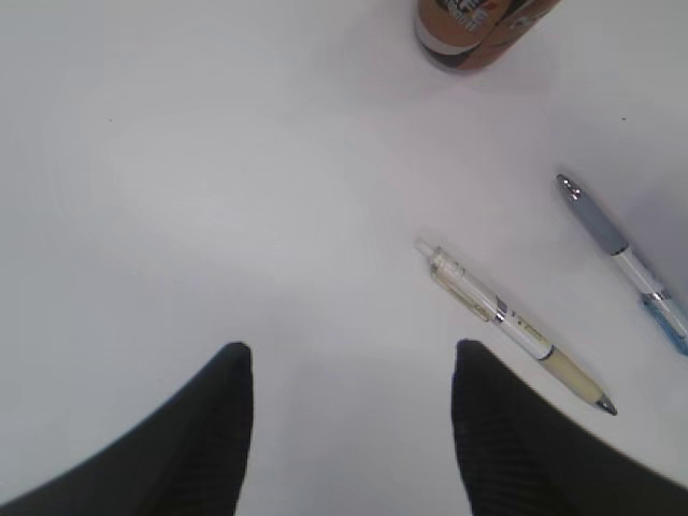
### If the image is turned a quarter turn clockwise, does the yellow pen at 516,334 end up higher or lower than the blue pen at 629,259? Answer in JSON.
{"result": "higher"}

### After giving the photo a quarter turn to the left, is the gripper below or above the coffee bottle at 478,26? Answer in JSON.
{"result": "below"}

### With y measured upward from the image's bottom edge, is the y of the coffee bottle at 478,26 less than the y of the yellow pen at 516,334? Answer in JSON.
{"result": "no"}

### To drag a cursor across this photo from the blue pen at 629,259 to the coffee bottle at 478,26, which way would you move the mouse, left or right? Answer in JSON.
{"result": "left"}

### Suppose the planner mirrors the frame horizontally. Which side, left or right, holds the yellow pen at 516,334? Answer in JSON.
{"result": "left"}

